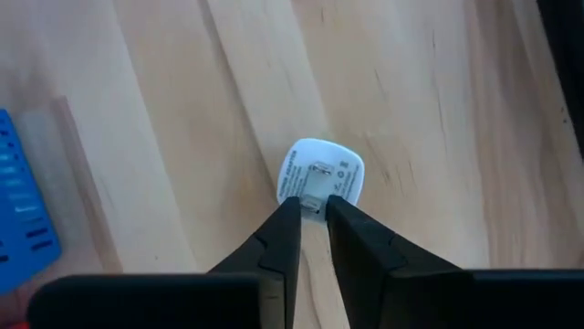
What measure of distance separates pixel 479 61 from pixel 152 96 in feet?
0.511

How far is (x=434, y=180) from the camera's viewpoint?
136mm

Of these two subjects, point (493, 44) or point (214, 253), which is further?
point (214, 253)

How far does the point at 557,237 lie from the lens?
130 millimetres

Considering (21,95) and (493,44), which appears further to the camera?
(21,95)

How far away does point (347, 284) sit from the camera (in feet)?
0.277

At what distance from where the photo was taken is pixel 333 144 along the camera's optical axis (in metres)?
0.108

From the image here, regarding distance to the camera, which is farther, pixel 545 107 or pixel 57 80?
pixel 57 80

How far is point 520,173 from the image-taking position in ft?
0.425

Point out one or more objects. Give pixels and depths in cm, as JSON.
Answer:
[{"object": "white plug cube", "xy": [321, 171], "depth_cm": 10.9}]

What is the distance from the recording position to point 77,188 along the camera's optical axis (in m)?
0.166

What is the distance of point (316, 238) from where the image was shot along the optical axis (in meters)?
0.148

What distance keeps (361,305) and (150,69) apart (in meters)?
0.146

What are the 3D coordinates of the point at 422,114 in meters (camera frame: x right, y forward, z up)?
(0.060, 0.134, 0.021)

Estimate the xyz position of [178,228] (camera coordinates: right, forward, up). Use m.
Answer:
(-0.060, 0.159, -0.035)

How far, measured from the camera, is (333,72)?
138 mm

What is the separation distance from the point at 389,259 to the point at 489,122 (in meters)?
0.101

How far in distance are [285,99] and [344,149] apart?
4.9 cm
